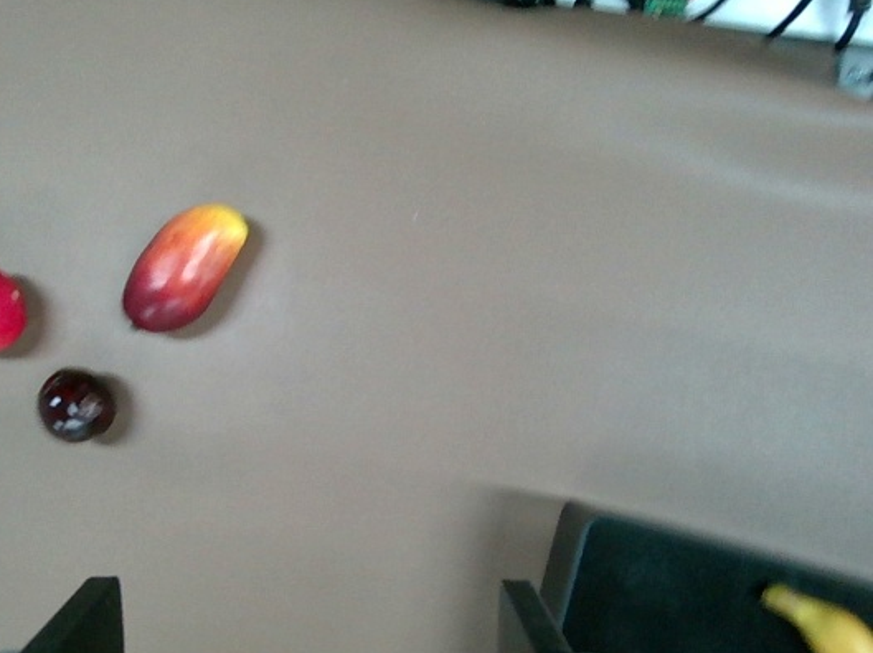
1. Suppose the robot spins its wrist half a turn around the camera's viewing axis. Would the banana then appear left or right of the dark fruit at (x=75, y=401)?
left
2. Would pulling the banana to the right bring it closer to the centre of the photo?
no
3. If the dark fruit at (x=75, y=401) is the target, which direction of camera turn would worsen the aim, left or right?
right
